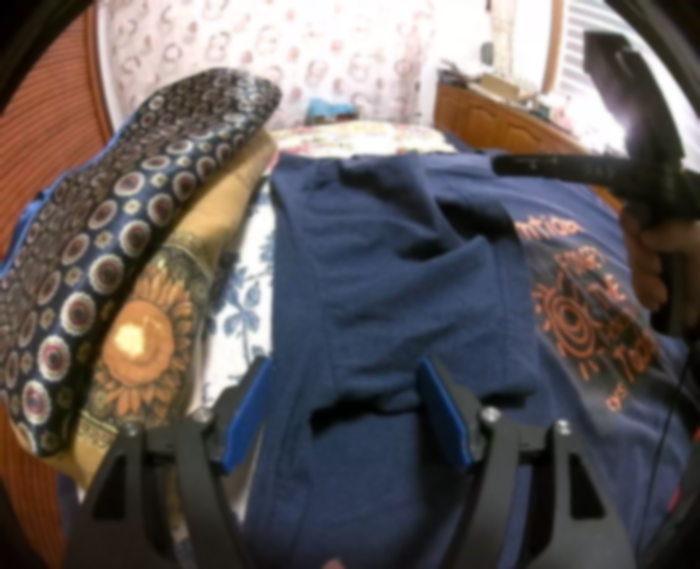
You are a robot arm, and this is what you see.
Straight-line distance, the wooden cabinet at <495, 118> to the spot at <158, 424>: one hundred ninety-six centimetres.
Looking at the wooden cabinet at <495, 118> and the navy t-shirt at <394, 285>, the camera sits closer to the navy t-shirt.
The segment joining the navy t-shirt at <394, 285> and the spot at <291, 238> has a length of seven centimetres.
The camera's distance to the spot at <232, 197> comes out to fifteen centimetres.
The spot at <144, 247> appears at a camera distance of nine centimetres.
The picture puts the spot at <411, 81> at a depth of one hundred fifty-five centimetres.
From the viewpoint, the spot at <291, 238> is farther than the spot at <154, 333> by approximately eight centimetres.
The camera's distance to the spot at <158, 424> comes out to seven centimetres.
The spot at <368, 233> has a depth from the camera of seventeen centimetres.
